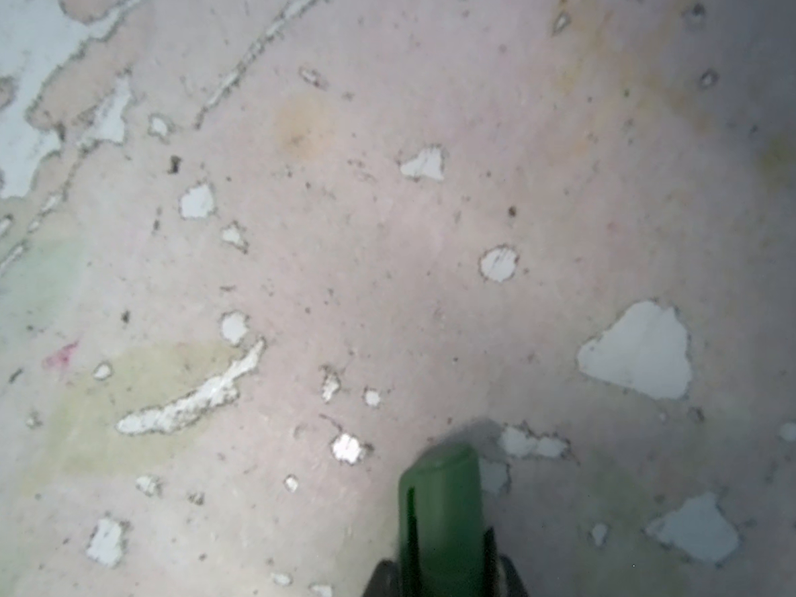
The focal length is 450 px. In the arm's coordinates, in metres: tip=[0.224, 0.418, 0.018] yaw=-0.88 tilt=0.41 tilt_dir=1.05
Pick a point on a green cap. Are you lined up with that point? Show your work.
Green cap: at (439, 495)
Going straight down, the gripper lands at: (431, 584)
Offset right in the picture ≈ 0.002 m
Offset up in the picture ≈ 0.020 m
Picture right, in the arm's axes = (cos(yaw), sin(yaw)) = (cos(-0.88), sin(-0.88)) = (0.637, -0.771)
Picture up, in the arm's axes = (-sin(yaw), cos(yaw)) = (0.771, 0.637)
Move = offset right × picture right + offset up × picture up = 0.002 × (0.637, -0.771) + 0.020 × (0.771, 0.637) = (0.017, 0.011) m
Goal = tip + move = (0.224, 0.418) + (0.017, 0.011) = (0.241, 0.429) m
Distance to move = √(0.017² + 0.011²) = 0.02025 m
Lined up (within 0.02 m)? 0.02025 ≥ 0.02, so no
